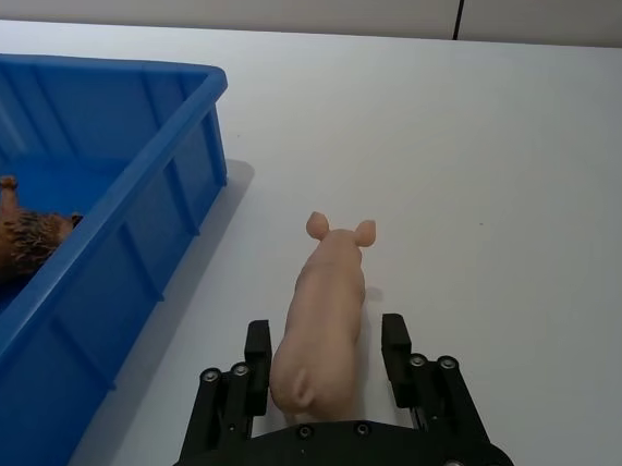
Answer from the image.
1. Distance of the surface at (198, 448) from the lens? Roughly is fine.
From the viewpoint of this photo, the surface at (198, 448) is 12cm away.
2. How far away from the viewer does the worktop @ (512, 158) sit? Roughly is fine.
The distance from the camera to the worktop @ (512, 158) is 30cm.
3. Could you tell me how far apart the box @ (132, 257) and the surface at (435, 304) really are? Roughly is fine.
The distance of the box @ (132, 257) from the surface at (435, 304) is about 15cm.
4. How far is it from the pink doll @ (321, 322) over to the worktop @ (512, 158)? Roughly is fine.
The straight-line distance between the pink doll @ (321, 322) and the worktop @ (512, 158) is 22cm.
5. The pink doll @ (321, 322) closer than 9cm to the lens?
No
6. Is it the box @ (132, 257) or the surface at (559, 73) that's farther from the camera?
Between the box @ (132, 257) and the surface at (559, 73), the object deeper in the scene is the surface at (559, 73).
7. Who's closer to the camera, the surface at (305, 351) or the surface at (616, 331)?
Looking at the surface at (305, 351) and the surface at (616, 331), the camera sits closer to the surface at (305, 351).
